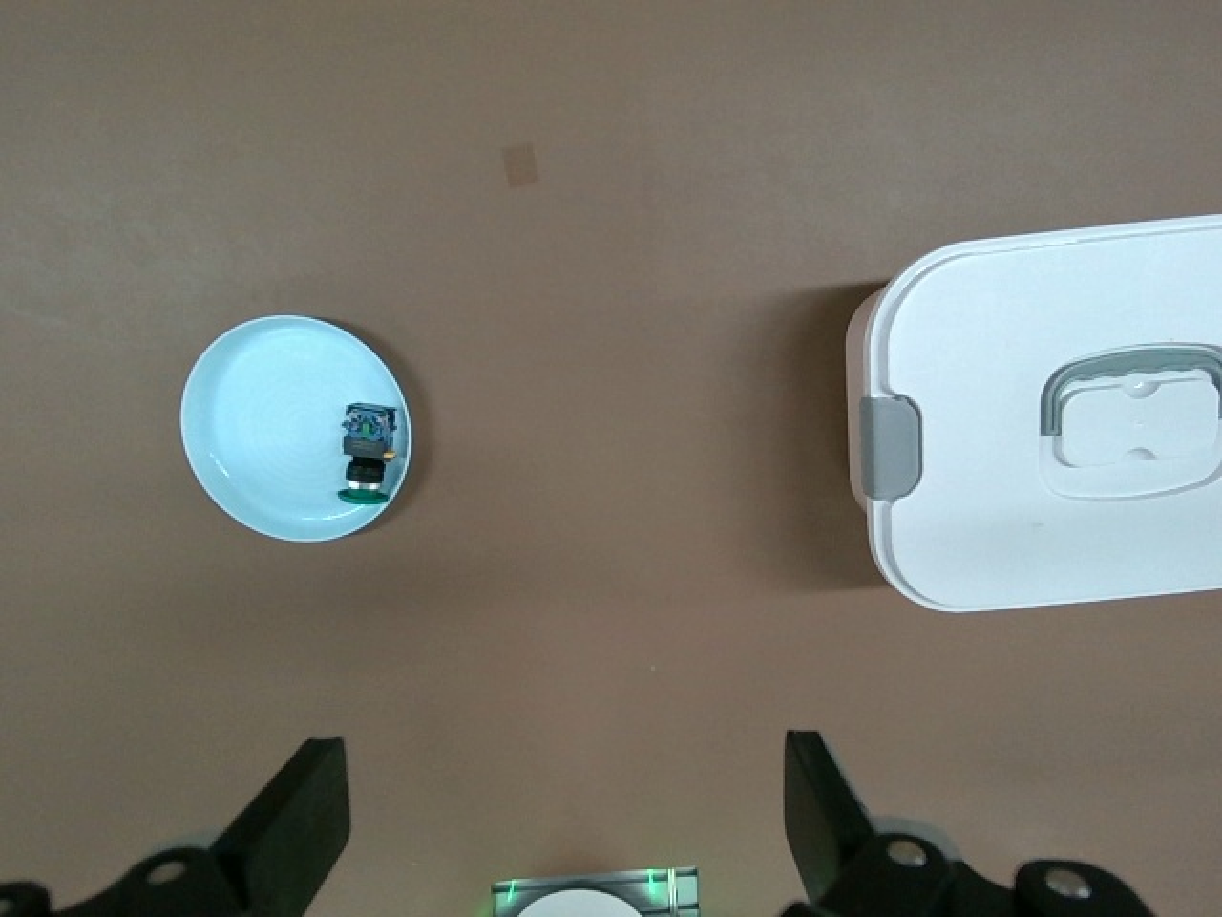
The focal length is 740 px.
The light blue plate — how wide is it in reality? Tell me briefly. Roughly 7.3 inches.
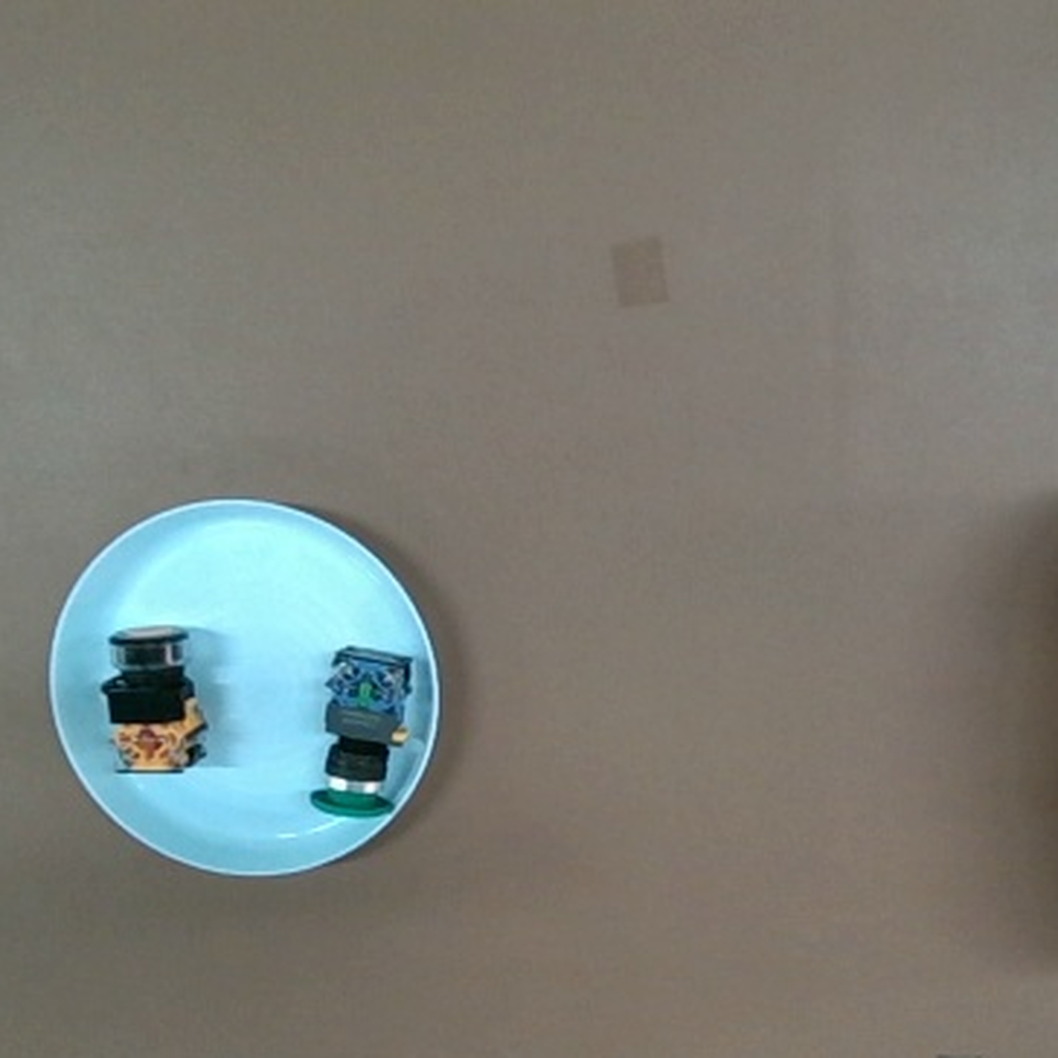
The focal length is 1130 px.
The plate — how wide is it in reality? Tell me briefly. Roughly 7.3 inches.
